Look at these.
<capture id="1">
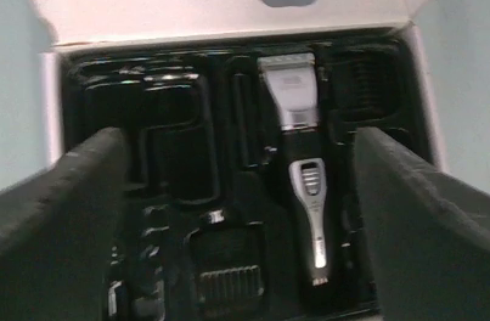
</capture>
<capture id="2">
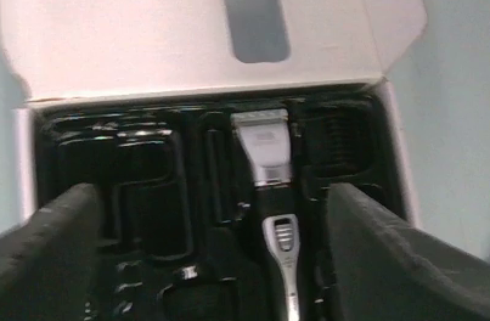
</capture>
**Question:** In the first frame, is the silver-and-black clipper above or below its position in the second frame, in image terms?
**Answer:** above

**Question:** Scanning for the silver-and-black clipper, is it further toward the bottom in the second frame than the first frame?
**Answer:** yes

